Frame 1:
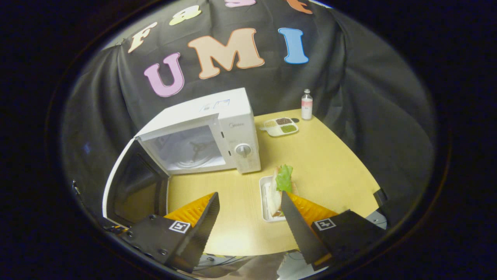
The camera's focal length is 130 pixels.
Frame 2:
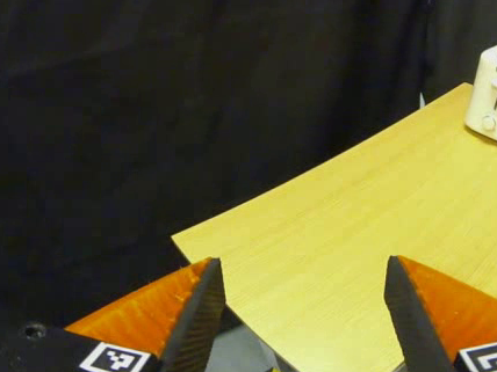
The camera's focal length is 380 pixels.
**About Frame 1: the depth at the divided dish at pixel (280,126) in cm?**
Approx. 61.3 centimeters.

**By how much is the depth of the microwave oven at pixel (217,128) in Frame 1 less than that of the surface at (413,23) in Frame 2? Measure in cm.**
37.3 centimeters.

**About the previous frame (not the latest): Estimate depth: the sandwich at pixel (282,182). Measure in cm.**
Approx. 24.0 centimeters.

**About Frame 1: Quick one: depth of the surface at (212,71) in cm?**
Approx. 54.3 centimeters.

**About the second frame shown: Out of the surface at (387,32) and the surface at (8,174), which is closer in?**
The surface at (8,174).

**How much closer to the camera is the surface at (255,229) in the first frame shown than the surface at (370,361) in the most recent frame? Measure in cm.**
4.2 centimeters.

